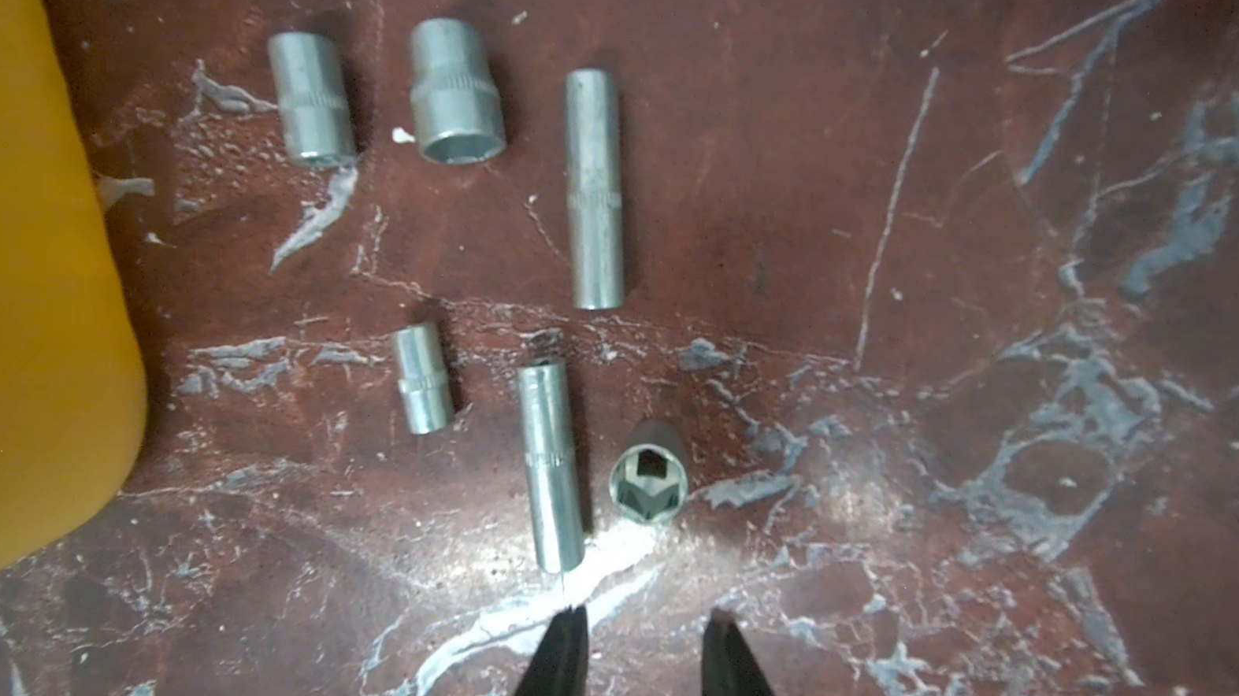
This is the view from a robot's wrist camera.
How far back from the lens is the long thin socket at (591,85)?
approximately 11.0 cm
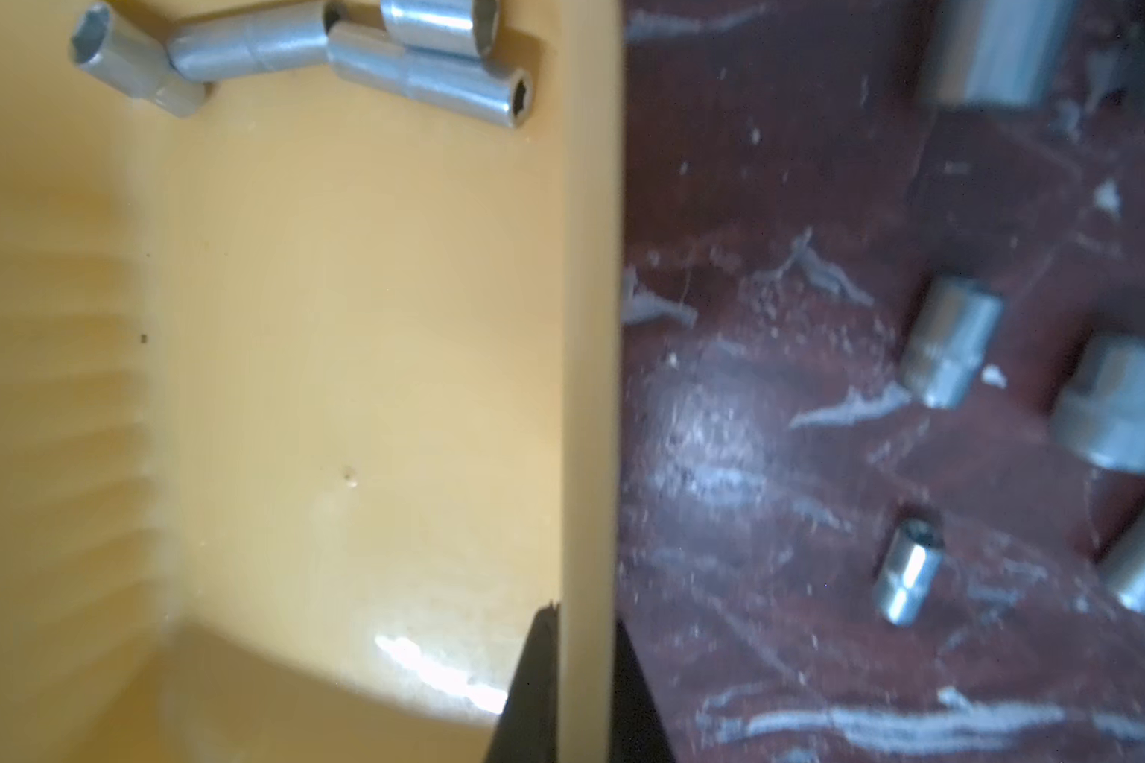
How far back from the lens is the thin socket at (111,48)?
approximately 11.0 cm
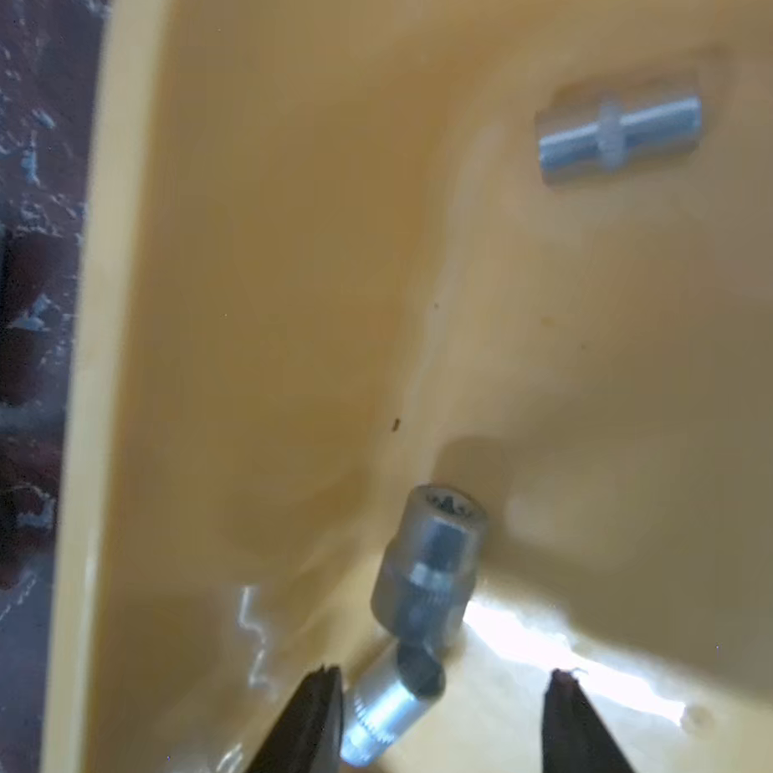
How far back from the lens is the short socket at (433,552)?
approximately 10.2 cm
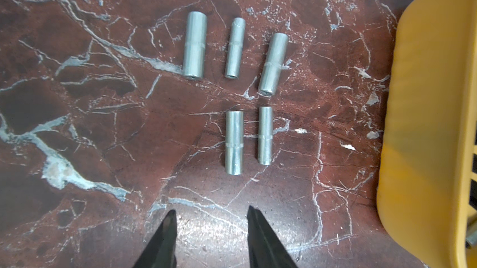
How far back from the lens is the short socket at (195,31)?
approximately 14.8 cm
